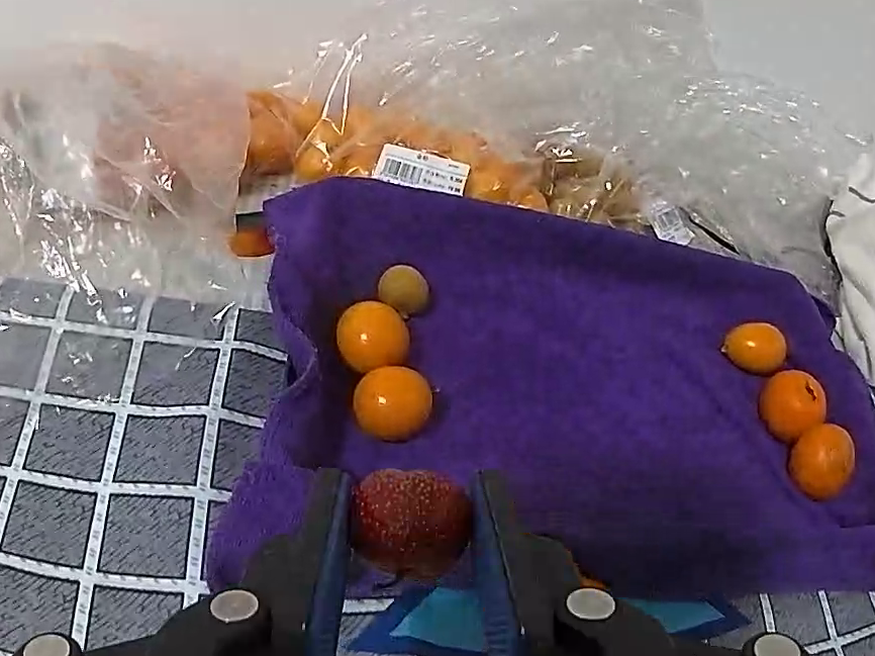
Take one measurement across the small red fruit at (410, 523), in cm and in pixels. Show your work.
Physical size ≈ 2.0 cm
Edges: (405, 577), (416, 471)
Size in the image = √((416 - 405)² + (577 - 471)²) = 107 px
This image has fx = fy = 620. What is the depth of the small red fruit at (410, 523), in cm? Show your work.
Depth = focal length · physical size / size in the image = 620 · 2.0 / 107 = 11.6 cm
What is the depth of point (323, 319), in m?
0.274
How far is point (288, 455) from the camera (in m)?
0.211
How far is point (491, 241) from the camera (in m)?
0.354
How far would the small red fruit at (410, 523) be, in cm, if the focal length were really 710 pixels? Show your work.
Depth = focal length · physical size / size in the image = 710 · 2.0 / 107 = 13.3 cm
